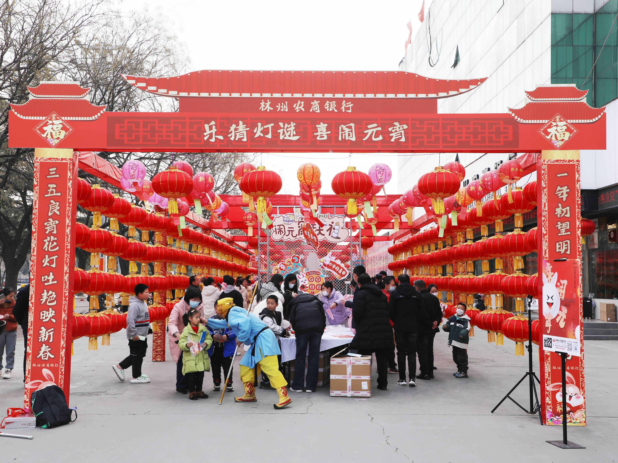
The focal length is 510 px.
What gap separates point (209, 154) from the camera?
22.4m

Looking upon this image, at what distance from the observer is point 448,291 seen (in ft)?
43.0

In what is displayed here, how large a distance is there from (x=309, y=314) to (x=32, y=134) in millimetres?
4561

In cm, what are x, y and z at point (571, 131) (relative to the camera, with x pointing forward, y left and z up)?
(646, -333, 127)

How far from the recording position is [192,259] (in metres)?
14.6

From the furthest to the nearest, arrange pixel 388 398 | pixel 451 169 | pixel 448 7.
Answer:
pixel 448 7
pixel 451 169
pixel 388 398

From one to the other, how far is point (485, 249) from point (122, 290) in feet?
21.0

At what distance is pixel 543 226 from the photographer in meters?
6.48

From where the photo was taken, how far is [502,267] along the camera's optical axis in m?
9.52

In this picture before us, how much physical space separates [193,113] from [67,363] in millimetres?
3588

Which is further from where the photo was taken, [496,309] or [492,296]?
[492,296]

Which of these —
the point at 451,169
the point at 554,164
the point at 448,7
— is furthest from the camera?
the point at 448,7

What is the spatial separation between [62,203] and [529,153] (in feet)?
20.9

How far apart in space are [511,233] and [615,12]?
13.9 metres

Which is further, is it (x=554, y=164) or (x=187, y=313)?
(x=187, y=313)

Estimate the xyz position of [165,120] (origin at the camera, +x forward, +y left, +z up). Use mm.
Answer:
(6598, 1857, 1437)

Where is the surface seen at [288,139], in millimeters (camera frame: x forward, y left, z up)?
(6668, 273, 1212)

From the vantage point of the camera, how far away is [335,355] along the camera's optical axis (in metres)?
8.07

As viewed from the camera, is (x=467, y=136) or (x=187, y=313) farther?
(x=187, y=313)

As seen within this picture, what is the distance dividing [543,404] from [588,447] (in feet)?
3.08

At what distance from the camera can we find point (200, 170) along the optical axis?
23422 mm

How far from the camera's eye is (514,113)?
6.53m

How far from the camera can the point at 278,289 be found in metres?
9.02
